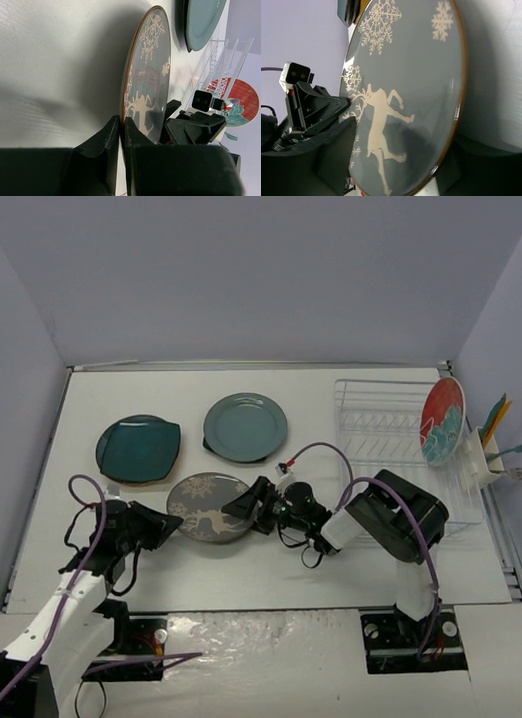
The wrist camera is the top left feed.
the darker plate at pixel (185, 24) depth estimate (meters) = 0.270
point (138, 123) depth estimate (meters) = 0.207
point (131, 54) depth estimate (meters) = 0.141
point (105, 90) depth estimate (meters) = 0.197
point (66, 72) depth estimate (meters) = 0.145
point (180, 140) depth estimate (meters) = 0.228
